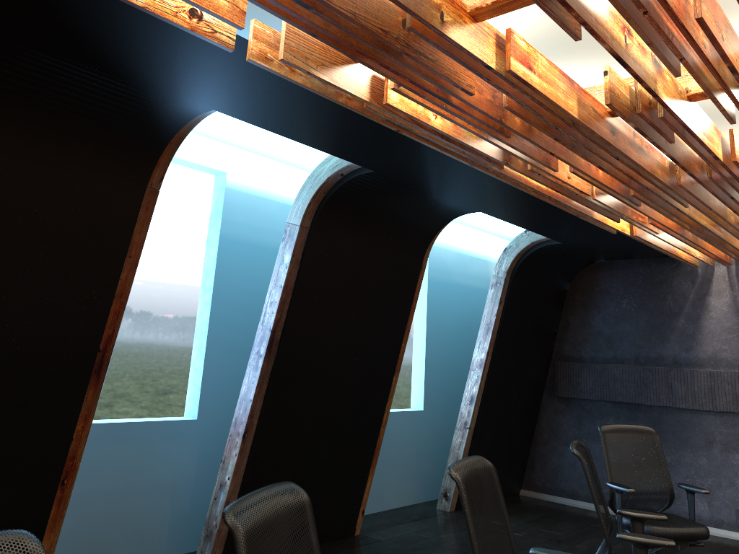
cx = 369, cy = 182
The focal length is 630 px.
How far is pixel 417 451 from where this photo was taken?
7.68 m

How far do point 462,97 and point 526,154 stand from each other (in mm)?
939

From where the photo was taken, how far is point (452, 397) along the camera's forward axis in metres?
8.36

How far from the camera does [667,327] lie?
771 centimetres

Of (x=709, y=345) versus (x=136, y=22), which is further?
(x=709, y=345)

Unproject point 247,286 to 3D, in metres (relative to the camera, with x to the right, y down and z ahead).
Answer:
(-1.17, 1.00, 6.08)

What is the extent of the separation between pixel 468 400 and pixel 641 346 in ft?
7.62

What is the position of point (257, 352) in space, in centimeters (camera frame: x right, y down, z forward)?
(-90, 136, 507)

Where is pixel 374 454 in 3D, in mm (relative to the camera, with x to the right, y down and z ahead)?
(52, 2644, 6134)

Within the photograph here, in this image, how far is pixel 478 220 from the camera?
8753 millimetres

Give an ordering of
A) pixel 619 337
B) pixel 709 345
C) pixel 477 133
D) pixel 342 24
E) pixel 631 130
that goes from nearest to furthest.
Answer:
pixel 342 24 → pixel 477 133 → pixel 631 130 → pixel 709 345 → pixel 619 337

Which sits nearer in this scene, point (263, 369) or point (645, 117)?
point (645, 117)

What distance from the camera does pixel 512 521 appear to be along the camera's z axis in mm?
6977

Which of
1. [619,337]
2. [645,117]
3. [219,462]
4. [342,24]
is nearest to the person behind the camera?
[342,24]

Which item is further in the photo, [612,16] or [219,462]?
[219,462]

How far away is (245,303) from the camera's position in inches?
238

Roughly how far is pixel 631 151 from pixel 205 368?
3.98 metres

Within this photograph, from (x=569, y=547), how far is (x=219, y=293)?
4.15m

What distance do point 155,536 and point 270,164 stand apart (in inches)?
134

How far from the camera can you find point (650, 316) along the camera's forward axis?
25.8 ft

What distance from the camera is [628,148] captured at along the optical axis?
12.5 feet

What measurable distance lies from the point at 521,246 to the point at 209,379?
3807 mm

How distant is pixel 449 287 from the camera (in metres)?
8.64
